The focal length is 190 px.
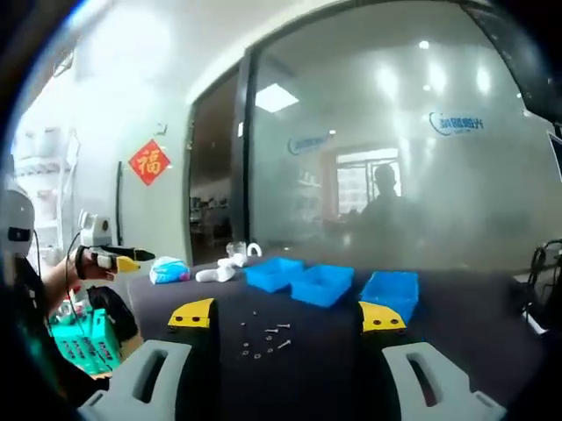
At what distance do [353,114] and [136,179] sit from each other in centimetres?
175.3

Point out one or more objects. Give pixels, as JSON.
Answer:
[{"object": "bins", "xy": [324, 284]}, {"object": "green crate", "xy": [79, 342]}]

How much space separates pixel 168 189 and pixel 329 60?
5.425 feet

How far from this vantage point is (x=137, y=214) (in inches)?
49.35

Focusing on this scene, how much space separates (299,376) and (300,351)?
5.8cm

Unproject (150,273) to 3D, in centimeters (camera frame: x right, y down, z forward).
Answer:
(-46.8, 19.0, 47.2)

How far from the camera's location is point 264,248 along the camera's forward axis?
100.2 cm

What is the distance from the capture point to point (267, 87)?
0.929 meters

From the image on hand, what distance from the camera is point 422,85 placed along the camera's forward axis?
45.3 cm

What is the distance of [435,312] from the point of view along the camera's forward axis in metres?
0.265

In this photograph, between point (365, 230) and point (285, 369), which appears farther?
point (365, 230)

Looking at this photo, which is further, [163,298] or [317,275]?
[317,275]

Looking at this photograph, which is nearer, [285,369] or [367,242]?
[285,369]

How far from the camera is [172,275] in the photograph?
1.659 ft

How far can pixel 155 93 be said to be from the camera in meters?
1.224

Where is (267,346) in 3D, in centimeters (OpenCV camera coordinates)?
(-3.9, 21.7, 25.6)

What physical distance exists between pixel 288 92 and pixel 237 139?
1.344ft

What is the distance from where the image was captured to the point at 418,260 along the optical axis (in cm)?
54.6
